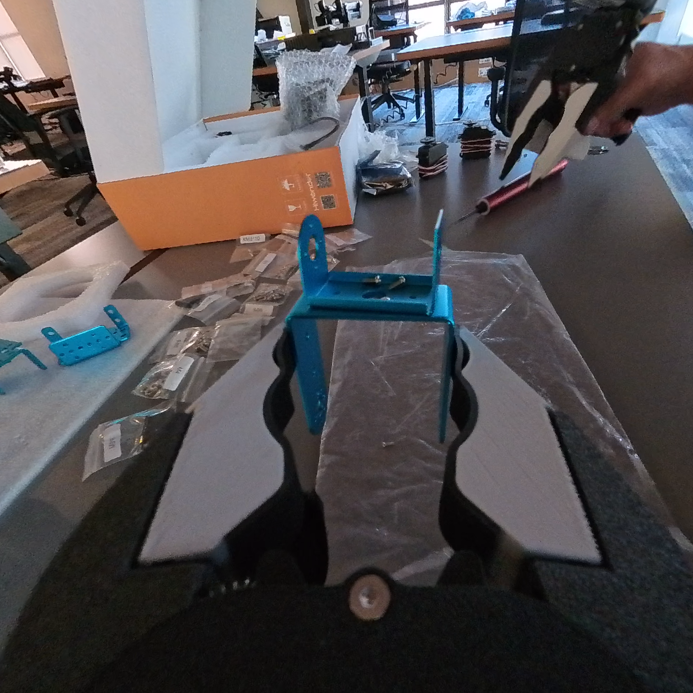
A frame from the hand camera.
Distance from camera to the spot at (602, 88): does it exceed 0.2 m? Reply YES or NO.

YES

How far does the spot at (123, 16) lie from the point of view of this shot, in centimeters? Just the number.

34.7

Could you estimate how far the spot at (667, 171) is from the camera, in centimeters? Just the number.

210.9

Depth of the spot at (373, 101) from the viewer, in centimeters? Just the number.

404.1

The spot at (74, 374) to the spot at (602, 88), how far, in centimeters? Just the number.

54.4

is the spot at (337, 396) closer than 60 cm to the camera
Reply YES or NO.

YES

